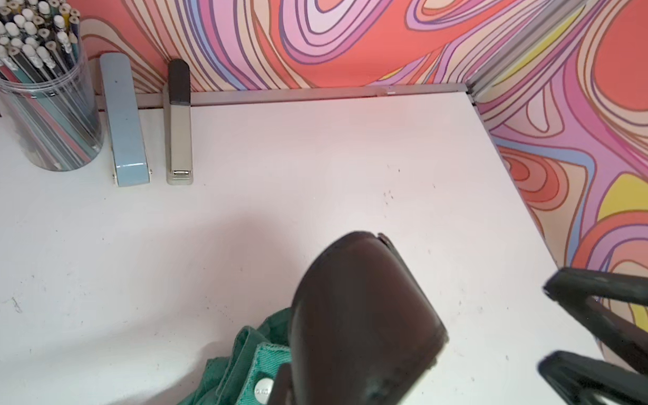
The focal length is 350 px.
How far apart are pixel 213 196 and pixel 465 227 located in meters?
0.43

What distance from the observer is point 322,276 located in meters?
0.10

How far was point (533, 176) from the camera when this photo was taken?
76.6 centimetres

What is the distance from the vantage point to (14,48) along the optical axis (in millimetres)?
242

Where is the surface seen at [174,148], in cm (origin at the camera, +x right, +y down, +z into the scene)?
(-18.7, -6.3, 42.5)

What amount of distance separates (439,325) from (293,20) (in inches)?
19.37

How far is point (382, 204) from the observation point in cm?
57.5

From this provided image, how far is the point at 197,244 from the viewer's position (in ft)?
1.42

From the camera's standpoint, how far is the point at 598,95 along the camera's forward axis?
64.7 cm

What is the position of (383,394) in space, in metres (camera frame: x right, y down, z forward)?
(0.010, 0.032, 0.067)

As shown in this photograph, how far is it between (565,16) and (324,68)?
1.497 feet

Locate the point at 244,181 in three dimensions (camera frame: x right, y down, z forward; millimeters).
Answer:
(-113, -29, 490)

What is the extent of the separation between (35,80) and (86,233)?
171mm

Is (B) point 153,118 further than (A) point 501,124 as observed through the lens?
No

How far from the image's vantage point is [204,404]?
34.7 centimetres

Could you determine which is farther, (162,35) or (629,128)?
(629,128)

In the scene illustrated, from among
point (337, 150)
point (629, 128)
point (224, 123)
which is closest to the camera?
point (224, 123)

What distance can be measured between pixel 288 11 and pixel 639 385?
481mm

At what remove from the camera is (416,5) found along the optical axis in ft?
1.80

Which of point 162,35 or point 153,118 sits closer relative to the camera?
point 162,35

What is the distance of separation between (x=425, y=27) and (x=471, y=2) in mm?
76

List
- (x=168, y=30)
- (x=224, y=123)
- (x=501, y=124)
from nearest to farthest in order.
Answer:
(x=168, y=30) < (x=224, y=123) < (x=501, y=124)

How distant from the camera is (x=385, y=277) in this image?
0.290 ft
